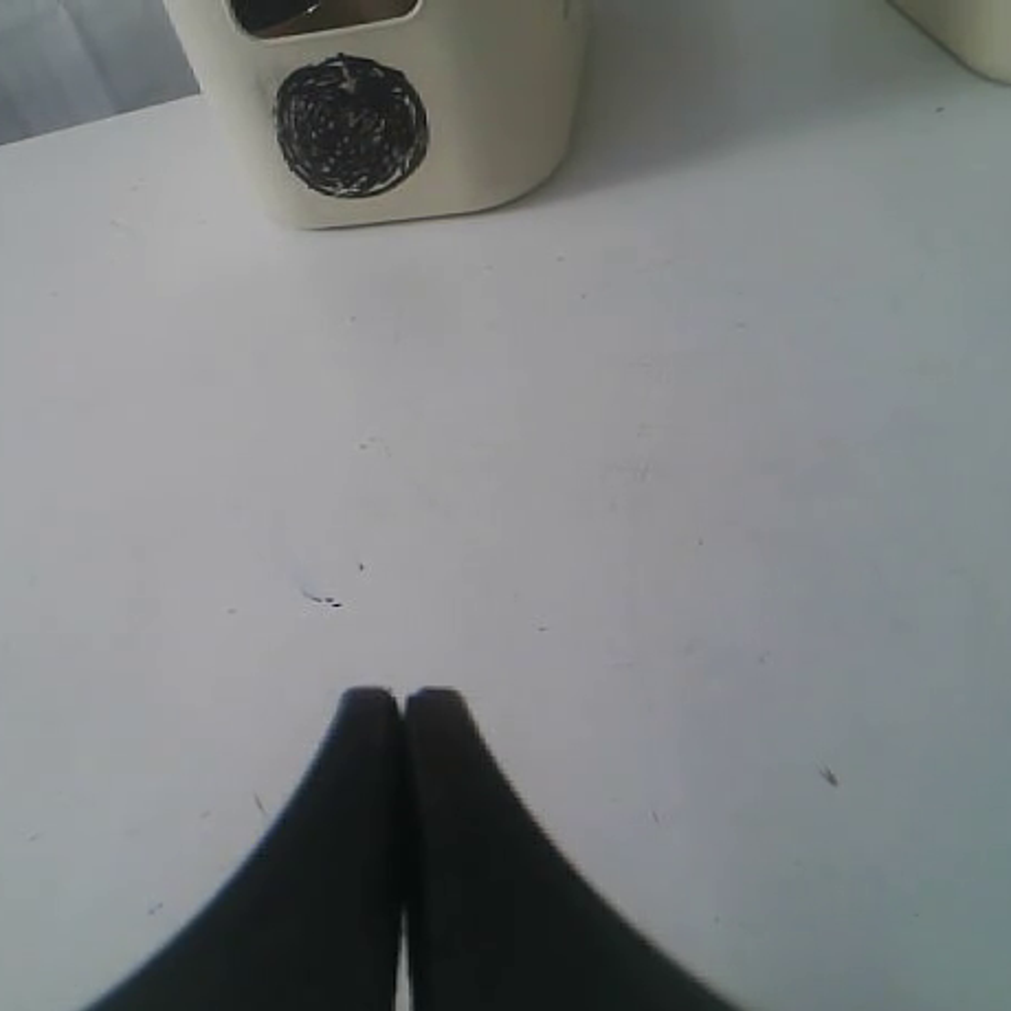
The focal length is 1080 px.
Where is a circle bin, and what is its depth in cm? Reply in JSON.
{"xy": [392, 110], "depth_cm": 44.9}
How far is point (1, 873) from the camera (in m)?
0.28
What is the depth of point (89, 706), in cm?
31.7
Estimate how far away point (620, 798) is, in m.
0.26
